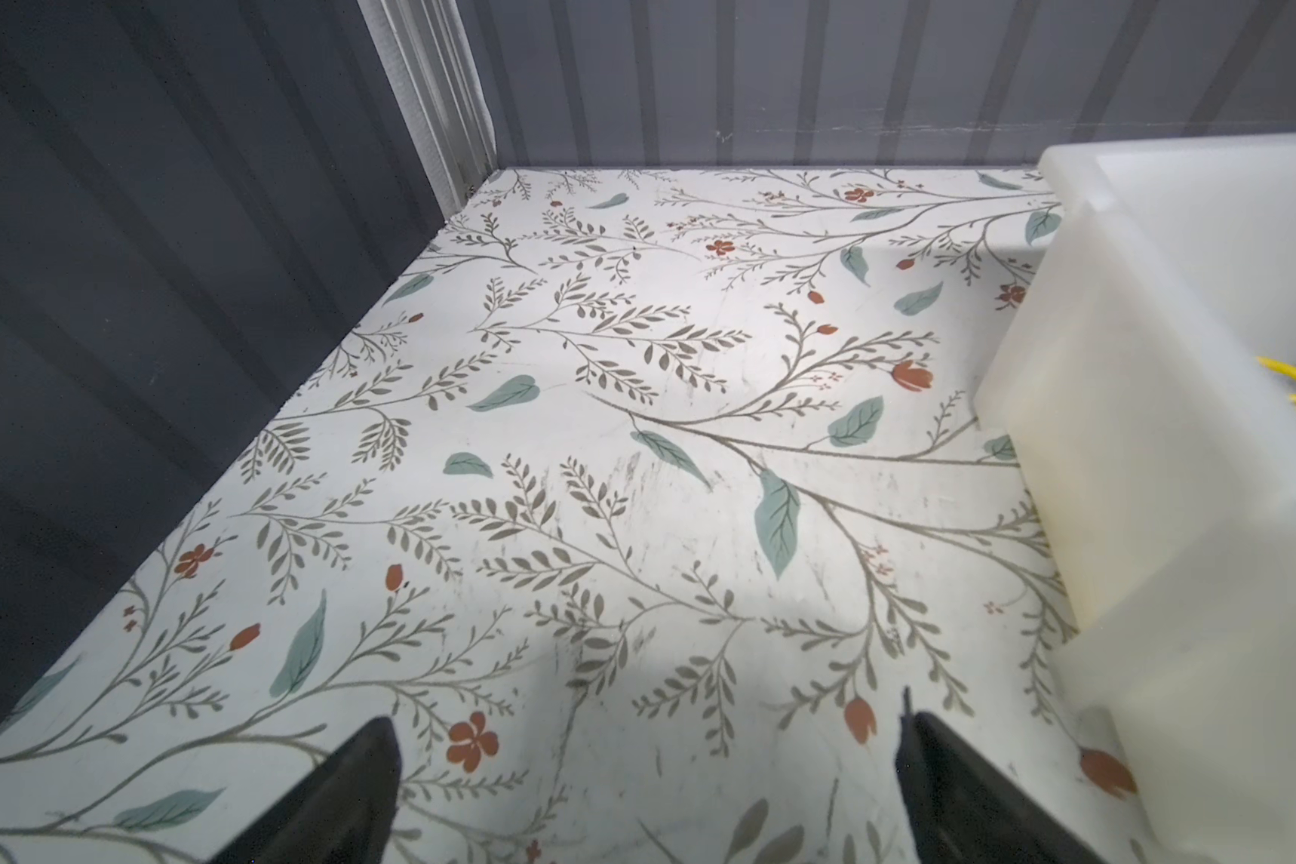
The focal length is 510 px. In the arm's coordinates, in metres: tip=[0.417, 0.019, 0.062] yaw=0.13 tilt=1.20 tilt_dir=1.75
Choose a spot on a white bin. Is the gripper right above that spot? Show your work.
White bin: at (1208, 259)
Where the gripper would land: (665, 802)
Offset right in the image ≈ 0.177 m
Offset up in the image ≈ 0.120 m
Image right, in the arm's axes = (cos(yaw), sin(yaw)) = (cos(0.13), sin(0.13)) = (0.992, 0.130)
Image up, in the arm's axes = (-sin(yaw), cos(yaw)) = (-0.130, 0.992)
Move = offset right × image right + offset up × image up = 0.177 × (0.992, 0.130) + 0.120 × (-0.130, 0.992) = (0.160, 0.142) m
New position = tip + move = (0.417, 0.019) + (0.160, 0.142) = (0.577, 0.161) m
Distance to move = √(0.160² + 0.142²) = 0.214 m
Lined up (within 0.02 m)? 0.214 ≥ 0.02, so no
